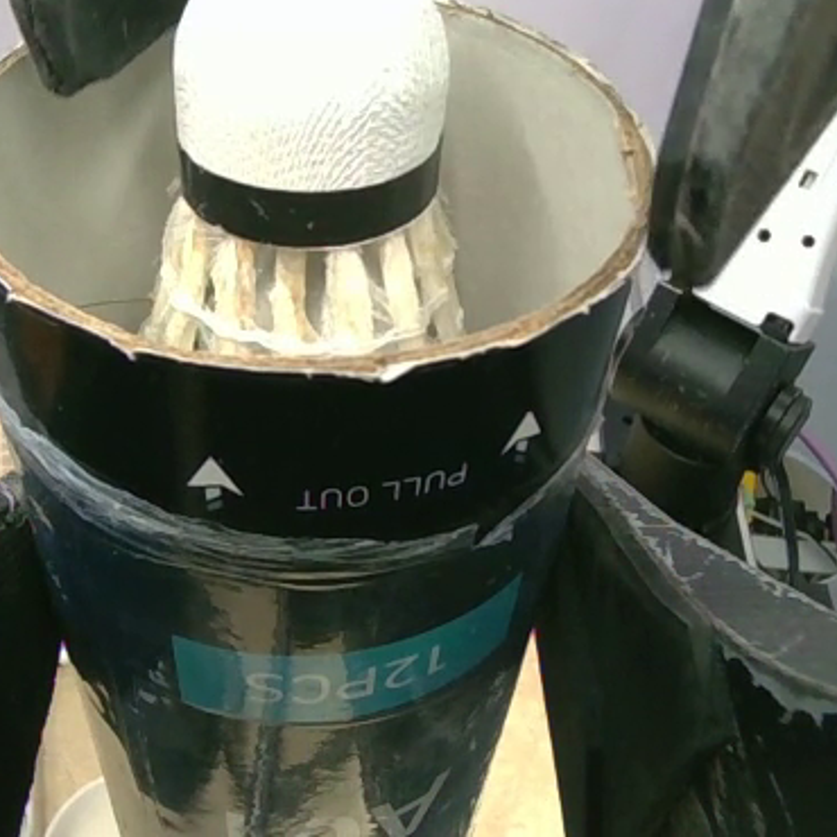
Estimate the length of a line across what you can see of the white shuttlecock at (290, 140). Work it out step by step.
Real span: about 2.4 cm
Endpoints: (179, 140), (439, 140)
Span in pixels = 439 - 179 = 260 px
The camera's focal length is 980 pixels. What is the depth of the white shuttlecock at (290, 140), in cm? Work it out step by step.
Depth = focal length * real span / span in pixels = 980 * 2.4 / 260 = 9.0 cm
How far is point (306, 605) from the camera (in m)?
0.09
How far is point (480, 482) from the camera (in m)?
0.08
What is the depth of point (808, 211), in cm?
41.4
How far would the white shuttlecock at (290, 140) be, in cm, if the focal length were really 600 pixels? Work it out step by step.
Depth = focal length * real span / span in pixels = 600 * 2.4 / 260 = 5.5 cm
